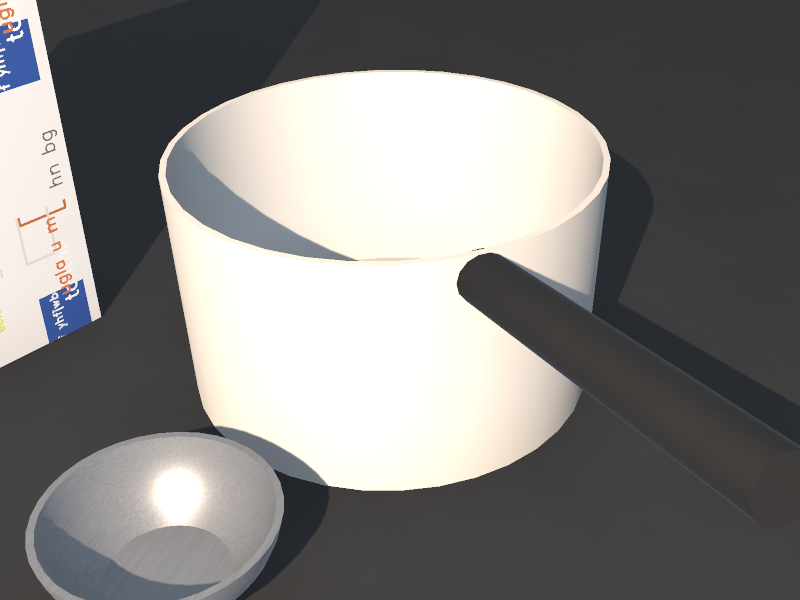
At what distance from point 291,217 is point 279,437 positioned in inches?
6.47

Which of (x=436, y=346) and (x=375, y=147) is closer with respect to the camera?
(x=436, y=346)

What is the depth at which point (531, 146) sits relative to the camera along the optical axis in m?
0.55

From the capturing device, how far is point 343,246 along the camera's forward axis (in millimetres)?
614

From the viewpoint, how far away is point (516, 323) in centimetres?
36.7

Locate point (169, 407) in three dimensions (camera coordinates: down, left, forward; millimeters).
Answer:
(51, 110, 516)

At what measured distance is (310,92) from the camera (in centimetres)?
56.2

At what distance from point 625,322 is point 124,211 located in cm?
32.4

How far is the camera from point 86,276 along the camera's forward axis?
1.854 feet

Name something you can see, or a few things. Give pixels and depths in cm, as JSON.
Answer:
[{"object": "pot", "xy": [415, 329], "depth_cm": 41.7}]

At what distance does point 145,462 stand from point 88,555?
0.142 feet

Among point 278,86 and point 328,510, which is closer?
point 328,510

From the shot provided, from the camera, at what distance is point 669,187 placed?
2.288ft

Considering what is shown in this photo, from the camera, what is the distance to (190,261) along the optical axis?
0.45 metres

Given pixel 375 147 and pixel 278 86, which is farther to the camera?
pixel 375 147

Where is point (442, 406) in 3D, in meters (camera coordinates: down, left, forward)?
(0.044, -0.017, 0.441)

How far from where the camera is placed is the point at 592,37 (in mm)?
939

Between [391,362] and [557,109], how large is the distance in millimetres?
173
